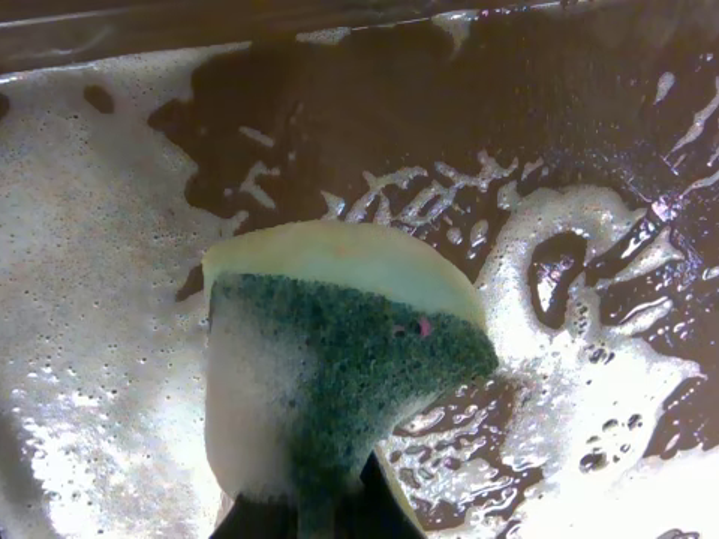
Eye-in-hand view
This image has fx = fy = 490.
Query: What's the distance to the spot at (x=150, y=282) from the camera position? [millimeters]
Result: 139 millimeters
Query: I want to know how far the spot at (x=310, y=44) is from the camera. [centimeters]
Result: 12.5 centimeters
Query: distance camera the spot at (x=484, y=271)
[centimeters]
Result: 16.4 centimeters
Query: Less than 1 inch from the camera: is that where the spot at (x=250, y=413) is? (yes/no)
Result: no
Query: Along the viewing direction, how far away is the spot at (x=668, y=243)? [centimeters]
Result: 17.7 centimeters
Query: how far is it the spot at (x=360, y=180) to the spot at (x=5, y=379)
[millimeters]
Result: 123 millimeters
